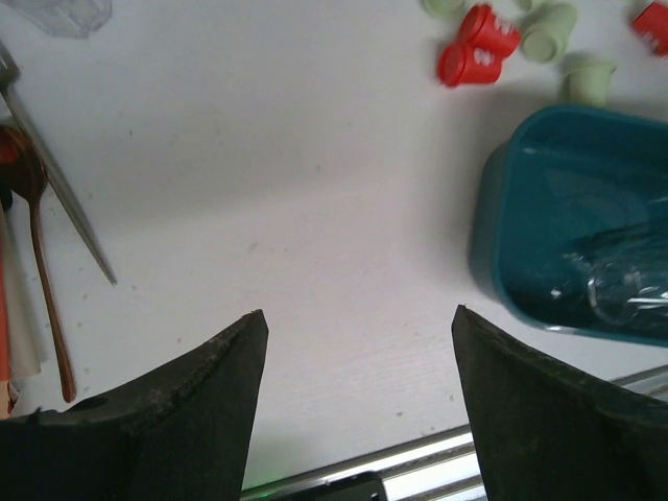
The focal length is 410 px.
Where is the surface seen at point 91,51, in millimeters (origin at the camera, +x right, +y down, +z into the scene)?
(-191, -157, 317)

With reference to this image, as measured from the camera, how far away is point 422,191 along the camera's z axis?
1.139 ft

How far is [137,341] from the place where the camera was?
32.4 centimetres

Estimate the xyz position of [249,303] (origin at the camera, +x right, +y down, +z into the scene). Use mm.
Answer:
(-69, 41, 333)

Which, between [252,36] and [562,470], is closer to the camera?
[562,470]

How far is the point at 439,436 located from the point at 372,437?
60mm

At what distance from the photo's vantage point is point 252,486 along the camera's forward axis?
13.24 inches

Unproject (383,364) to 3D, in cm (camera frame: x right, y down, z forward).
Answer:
(4.1, 9.5, 34.7)

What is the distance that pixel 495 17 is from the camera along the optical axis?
1.057 ft

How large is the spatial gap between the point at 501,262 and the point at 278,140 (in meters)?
0.217

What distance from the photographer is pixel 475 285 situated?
0.353 metres

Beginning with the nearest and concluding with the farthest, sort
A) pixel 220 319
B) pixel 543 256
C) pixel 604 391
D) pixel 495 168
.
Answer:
pixel 604 391, pixel 495 168, pixel 220 319, pixel 543 256

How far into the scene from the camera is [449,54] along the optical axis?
32.9 cm

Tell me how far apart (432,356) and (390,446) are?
8.5 centimetres

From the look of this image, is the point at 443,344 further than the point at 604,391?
Yes

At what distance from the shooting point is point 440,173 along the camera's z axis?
0.349m

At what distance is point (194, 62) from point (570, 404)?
347 millimetres

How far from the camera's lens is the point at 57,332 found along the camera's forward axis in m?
0.314

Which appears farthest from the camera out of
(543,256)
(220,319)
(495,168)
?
(543,256)

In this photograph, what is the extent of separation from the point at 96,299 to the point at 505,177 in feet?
1.059

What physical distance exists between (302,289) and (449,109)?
198mm

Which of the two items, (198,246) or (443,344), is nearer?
(198,246)

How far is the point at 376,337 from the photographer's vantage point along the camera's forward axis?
0.345 metres
